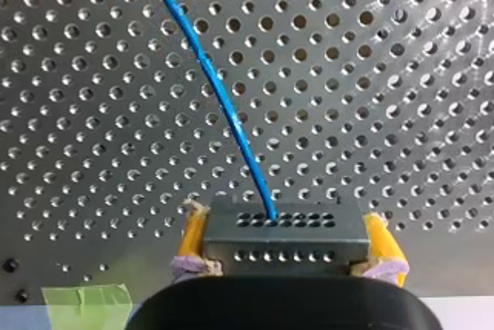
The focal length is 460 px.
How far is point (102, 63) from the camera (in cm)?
29.6
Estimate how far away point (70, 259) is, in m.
0.362
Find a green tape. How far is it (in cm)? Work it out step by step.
Location: (91, 307)
Edges: (48, 307), (131, 307)
Apparent size = 131 − 48 = 83 px
Actual size ≈ 6.9 cm
Depth = focal length × actual size ÷ apparent size = 460 × 6.9 ÷ 83 = 38.2 cm
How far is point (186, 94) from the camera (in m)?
0.303
